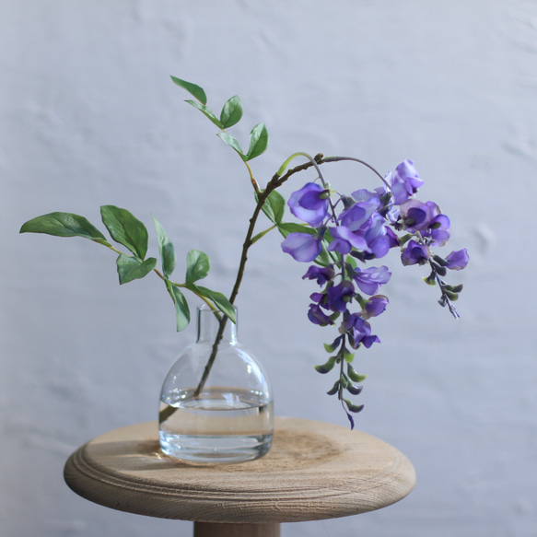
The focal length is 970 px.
What's the minimum gripper opening that fits around the purple wisteria flower seen at (365,245)?
Answer: 0.149 meters
Planning a pinch grasp: is the clear glass vase seen at (215,399) narrower than the 0.05 meters finger gap?
Answer: No
The artificial flower arrangement seen at (308,242) is how far from the camera?
Answer: 0.727 meters
Identify the one closer to the camera: the purple wisteria flower seen at (365,245) or the round wooden tabletop seen at (250,486).
Answer: The purple wisteria flower
Sanity check: how long is the leaf cluster seen at (138,253) really?
Answer: 0.194 meters
